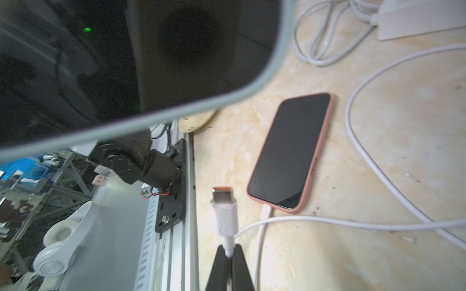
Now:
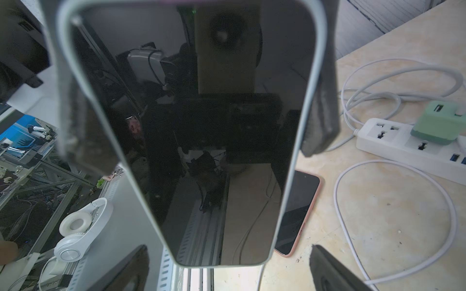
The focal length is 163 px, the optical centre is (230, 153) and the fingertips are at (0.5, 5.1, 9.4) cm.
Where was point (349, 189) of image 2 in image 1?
[380, 95]
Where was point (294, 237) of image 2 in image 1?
[303, 181]
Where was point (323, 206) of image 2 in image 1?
[342, 129]
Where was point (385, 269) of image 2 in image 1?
out of view
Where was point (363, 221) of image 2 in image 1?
[416, 126]
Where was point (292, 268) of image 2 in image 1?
[307, 227]
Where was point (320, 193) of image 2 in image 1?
[334, 113]
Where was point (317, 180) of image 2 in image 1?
[327, 99]
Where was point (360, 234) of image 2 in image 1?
[415, 146]
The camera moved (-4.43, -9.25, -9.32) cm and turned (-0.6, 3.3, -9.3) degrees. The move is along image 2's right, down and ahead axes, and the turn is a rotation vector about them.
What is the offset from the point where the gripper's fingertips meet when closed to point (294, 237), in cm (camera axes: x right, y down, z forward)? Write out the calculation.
Same point in image 1: (303, 181)
Lens distortion: small, but non-square pixels can throw off triangulation
Depth by eye: about 26.9 cm
Right of the camera: about 10.5 cm
Down from the camera: about 12.8 cm
From the fingertips = (right, down, depth) - fingertips = (10.5, 12.8, 26.9) - (0.5, 5.1, 9.4) = (10.0, 7.7, 17.5) cm
Would closing now pinch that exact spot? no
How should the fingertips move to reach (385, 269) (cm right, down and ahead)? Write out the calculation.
Same point in image 1: out of view, so can't triangulate
Depth by eye: about 20.7 cm
Right of the camera: about 19.8 cm
Down from the camera: about 13.8 cm
From the fingertips = (right, down, depth) - fingertips = (19.8, 13.8, 20.7) - (0.5, 5.1, 9.4) = (19.3, 8.7, 11.3) cm
Would closing now pinch that exact spot? no
